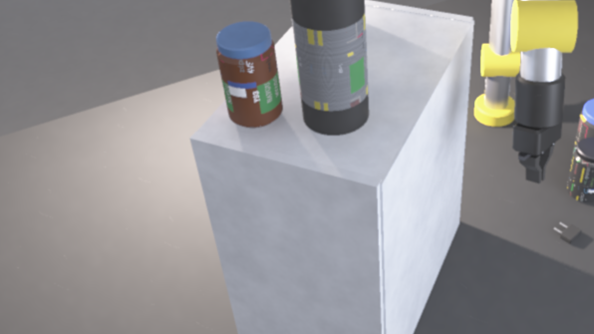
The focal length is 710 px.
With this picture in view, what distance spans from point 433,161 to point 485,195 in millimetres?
432

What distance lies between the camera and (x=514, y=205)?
140.7cm

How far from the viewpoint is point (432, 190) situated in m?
1.091

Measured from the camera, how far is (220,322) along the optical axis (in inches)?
50.10

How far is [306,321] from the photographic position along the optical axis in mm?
1092

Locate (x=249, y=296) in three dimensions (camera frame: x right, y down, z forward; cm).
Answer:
(-7.3, 20.0, 112.0)

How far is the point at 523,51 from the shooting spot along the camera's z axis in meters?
0.939

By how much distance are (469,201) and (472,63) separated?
500 mm

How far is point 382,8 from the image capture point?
3.723 ft

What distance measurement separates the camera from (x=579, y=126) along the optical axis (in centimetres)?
140.7

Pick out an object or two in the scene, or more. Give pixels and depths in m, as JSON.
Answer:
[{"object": "charger", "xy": [569, 233], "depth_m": 1.321}, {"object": "jar", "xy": [249, 74], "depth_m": 0.871}, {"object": "bottle", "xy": [328, 15], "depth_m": 0.791}]

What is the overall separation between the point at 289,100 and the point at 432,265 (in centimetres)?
44.1

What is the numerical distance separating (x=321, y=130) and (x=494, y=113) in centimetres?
78.8

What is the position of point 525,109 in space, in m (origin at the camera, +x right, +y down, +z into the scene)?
(0.316, -0.080, 0.966)

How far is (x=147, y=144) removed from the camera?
1665 mm
